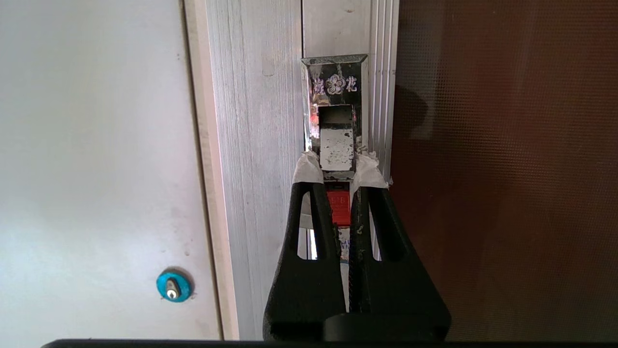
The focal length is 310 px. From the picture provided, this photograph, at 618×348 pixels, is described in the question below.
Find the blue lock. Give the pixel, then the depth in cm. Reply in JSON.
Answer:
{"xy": [175, 286], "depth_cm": 40.8}

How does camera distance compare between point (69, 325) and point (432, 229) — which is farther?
point (69, 325)

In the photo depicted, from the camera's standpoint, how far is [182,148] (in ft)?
1.222

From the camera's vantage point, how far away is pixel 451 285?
0.320 metres

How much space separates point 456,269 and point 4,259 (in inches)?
22.85

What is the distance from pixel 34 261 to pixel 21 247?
2.5 centimetres

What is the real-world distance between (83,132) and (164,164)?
0.342 ft

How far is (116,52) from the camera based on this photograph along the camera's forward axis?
13.76 inches

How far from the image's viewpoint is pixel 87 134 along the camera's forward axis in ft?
1.223

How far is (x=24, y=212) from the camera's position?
40.4 cm

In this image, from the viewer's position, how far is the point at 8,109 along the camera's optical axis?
0.370 m

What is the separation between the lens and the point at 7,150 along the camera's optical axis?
0.383 metres

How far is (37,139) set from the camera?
37.8 cm

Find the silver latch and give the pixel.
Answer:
(336,147)

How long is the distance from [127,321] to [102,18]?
1.283ft

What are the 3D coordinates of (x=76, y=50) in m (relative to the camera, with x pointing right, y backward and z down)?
(-0.269, -0.352, -0.142)

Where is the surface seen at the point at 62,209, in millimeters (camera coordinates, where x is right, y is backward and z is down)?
(-322, -399, 44)
